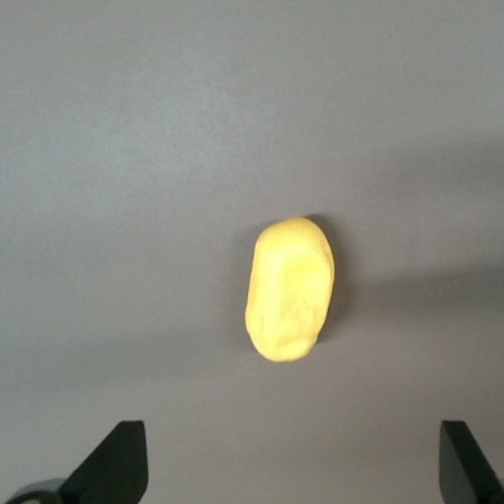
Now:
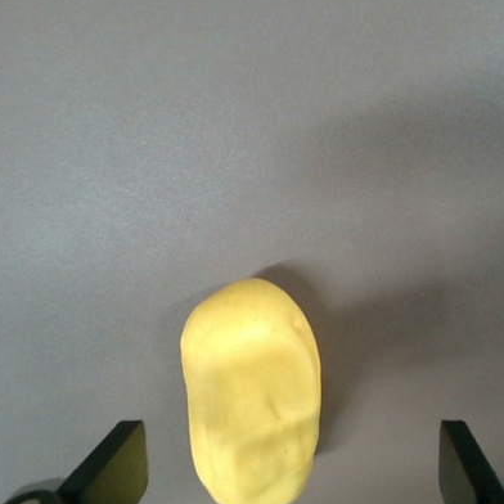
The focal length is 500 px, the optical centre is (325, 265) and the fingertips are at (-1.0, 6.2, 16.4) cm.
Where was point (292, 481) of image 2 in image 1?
[305, 341]
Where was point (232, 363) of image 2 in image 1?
[285, 265]
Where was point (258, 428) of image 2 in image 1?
[292, 305]
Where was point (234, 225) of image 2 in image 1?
[295, 183]
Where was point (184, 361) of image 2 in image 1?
[256, 257]
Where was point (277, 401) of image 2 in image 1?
[306, 292]
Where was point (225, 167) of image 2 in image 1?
[296, 146]
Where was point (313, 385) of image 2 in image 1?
[328, 287]
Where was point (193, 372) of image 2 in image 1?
[260, 264]
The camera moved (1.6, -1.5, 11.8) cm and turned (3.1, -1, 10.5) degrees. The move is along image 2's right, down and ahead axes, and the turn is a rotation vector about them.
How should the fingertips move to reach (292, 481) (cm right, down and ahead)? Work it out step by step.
Same point in image 1: (305, 341)
Lens distortion: small
With the camera's turn undone = (305, 341) rotated by (-3.1, 1, -10.5) degrees = (330, 370)
Parallax in y = 370 - 481 = -111 px
Pixels from centre = 370 - 265 = 105 px
Depth = (focal length · move down - pixels from centre · move ahead) / parallax = (500 · (-1.5) - 105 · 11.8) / (-111) = (-750 - 1239) / (-111) = -1989 / (-111) = 17.9 cm
Right of the camera = (x - centre x) · depth / focal length = (292 - 325) · 17.9 / 500 = -1.2 cm
Down from the camera = (y - centre y) · depth / focal length = (481 - 265) · 17.9 / 500 = 7.7 cm
Offset = (right, down, depth) - fingertips = (-1.2, 7.7, 17.9) - (-1.0, 6.2, 16.4) = (-0.2, 1.5, 1.5) cm
Between the fingers? maybe
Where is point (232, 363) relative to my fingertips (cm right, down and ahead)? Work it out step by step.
Same point in image 1: (285, 265)
Lens distortion: small
With the camera's turn undone = (285, 265) rotated by (-3.1, 1, -10.5) degrees = (297, 298)
Parallax in x = 297 - 232 = 65 px
Pixels from centre = 297 - 325 = -28 px
Depth = (focal length · move right - pixels from centre · move ahead) / parallax = (500 · 1.6 - (-28) · 11.8) / 65 = (800 - (-330.4)) / 65 = 1130.4 / 65 = 17.4 cm
Right of the camera = (x - centre x) · depth / focal length = (232 - 325) · 17.4 / 500 = -3.2 cm
Down from the camera = (y - centre y) · depth / focal length = (363 - 265) · 17.4 / 500 = 3.4 cm
Offset = (right, down, depth) - fingertips = (-3.2, 3.4, 17.4) - (-1.0, 6.2, 16.4) = (-2.2, -2.8, 1.0) cm
Between the fingers? no
